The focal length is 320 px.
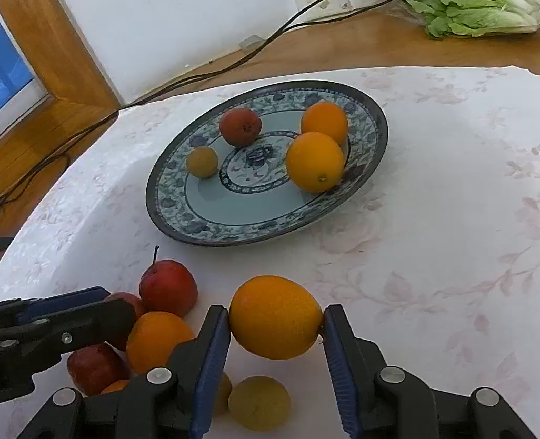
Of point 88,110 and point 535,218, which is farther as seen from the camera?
point 88,110

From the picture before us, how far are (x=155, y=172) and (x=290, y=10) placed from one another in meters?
0.387

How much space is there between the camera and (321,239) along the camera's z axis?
17.4cm

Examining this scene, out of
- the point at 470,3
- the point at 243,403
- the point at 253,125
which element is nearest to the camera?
the point at 243,403

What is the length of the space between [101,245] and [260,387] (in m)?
0.185

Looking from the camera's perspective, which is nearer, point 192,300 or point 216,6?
point 192,300

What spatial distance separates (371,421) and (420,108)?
229 mm

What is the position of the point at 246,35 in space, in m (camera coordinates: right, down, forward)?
(-0.040, -0.301, 0.467)

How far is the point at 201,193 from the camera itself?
228 mm

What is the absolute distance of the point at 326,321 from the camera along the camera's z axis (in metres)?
0.108

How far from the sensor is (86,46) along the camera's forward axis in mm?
402

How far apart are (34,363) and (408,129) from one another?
0.252m

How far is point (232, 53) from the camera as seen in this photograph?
1.568 ft

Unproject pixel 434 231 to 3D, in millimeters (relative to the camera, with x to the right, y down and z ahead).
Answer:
(85, 6, 152)

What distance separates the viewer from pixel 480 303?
0.392 ft

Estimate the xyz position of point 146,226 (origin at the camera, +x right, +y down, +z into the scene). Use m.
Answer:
(-0.094, 0.004, 0.234)

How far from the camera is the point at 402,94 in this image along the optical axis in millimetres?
244

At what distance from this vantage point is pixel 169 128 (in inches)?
13.44

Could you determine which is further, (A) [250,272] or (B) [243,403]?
(A) [250,272]

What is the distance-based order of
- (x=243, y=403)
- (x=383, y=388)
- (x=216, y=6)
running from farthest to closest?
(x=216, y=6)
(x=243, y=403)
(x=383, y=388)

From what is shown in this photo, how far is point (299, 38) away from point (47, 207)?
41.5 cm

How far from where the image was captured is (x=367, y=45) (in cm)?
34.7
